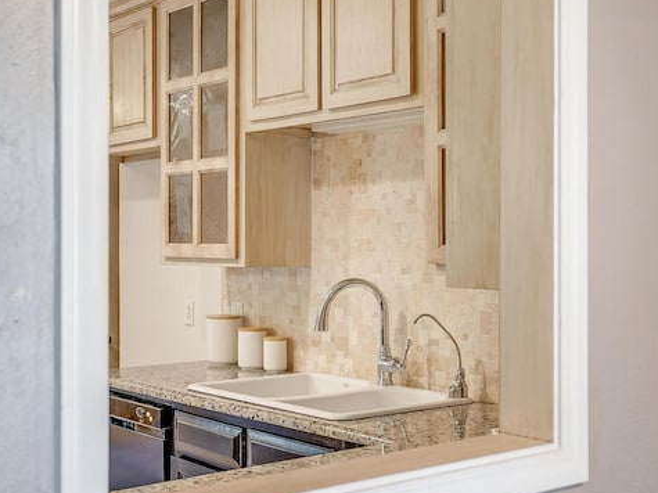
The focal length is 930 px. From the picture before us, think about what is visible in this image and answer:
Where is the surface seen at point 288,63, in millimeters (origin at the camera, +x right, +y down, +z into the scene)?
(-138, -631, 3209)

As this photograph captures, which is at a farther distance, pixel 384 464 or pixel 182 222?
pixel 182 222

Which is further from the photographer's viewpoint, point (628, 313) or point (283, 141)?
point (283, 141)

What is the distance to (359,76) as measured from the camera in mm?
2926

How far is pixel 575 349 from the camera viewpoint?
1.47 m

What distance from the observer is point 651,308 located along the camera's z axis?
1.63 metres

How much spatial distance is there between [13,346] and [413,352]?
240 centimetres

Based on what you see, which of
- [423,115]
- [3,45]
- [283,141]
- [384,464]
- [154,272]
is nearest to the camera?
[3,45]

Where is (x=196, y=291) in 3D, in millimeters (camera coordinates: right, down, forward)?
(-592, 201, 4154)

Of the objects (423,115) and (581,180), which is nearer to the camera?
(581,180)

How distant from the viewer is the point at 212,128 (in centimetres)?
354

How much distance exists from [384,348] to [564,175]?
1.80 meters

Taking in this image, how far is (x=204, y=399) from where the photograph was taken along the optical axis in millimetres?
3016

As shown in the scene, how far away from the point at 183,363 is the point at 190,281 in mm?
423

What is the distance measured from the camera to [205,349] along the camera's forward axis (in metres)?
4.09

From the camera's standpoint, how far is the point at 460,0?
6.13 ft

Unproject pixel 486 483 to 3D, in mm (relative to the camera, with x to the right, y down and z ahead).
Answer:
(227, 342, 1333)

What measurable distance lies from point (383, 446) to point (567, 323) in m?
1.01

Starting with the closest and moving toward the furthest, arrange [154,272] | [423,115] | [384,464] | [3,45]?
[3,45] < [384,464] < [423,115] < [154,272]

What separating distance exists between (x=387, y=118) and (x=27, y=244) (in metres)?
2.26

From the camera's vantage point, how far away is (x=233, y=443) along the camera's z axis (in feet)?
9.48

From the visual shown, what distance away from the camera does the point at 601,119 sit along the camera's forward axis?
1.54 m

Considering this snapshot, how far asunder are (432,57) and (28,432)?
6.54 ft
